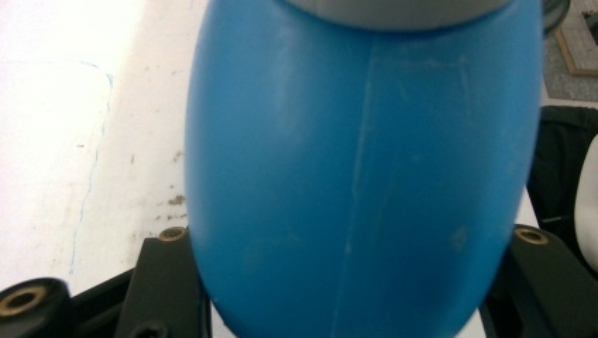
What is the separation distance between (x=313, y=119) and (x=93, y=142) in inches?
8.67

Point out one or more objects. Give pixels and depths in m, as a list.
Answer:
- blue bottle [353, 175]: 0.053 m

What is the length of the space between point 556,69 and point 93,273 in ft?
4.511

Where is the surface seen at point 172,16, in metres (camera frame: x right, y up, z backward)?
(-0.109, 0.133, -0.263)

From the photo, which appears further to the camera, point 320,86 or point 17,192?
point 17,192

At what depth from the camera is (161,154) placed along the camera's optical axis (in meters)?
0.214

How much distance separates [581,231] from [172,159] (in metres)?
0.377

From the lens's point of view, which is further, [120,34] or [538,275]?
[120,34]

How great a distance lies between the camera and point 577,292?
0.199 feet

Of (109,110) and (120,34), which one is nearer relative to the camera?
(109,110)

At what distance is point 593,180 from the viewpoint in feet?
1.000

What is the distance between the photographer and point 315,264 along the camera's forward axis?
5.8 centimetres

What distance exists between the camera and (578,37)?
3.576ft

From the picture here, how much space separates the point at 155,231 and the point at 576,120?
1.431ft

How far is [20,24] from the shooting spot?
0.253 metres

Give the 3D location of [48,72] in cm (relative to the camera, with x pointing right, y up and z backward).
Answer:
(-19.5, 7.6, -23.7)

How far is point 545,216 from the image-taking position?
309 millimetres

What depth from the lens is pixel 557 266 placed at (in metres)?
0.068
